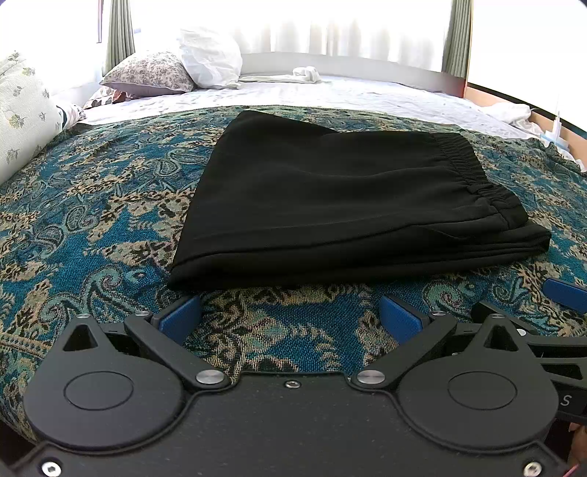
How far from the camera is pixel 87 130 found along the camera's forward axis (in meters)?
0.54

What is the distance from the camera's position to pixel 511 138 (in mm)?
591

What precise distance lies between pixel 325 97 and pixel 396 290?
0.75 m

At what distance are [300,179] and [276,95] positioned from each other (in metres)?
0.65

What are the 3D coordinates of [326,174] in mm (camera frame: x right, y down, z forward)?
(34, -56, 266)

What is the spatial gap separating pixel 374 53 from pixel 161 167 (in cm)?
163.5

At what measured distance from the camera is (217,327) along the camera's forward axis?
0.13 m

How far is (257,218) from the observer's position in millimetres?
190

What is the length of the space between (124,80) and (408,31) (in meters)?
1.61

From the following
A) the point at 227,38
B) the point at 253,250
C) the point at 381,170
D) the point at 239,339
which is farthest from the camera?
the point at 227,38

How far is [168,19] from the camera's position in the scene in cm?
117.9

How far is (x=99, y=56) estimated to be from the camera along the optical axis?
1.12 metres

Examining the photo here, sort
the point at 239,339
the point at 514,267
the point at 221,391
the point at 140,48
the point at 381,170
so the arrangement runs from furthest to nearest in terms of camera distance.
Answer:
the point at 140,48, the point at 381,170, the point at 514,267, the point at 239,339, the point at 221,391

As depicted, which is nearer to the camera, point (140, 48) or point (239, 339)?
point (239, 339)

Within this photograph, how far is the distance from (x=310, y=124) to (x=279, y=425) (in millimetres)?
324

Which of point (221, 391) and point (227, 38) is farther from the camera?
point (227, 38)

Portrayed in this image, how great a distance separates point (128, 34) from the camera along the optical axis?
44.27 inches

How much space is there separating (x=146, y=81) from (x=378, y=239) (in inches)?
44.20

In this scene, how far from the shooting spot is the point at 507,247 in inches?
7.08

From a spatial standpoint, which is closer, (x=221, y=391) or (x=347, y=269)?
(x=221, y=391)

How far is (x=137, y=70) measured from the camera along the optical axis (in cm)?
83.7

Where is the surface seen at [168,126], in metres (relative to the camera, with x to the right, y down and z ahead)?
(-0.233, -0.198, 0.456)

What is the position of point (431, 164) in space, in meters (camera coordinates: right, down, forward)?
(0.159, -0.076, 0.277)
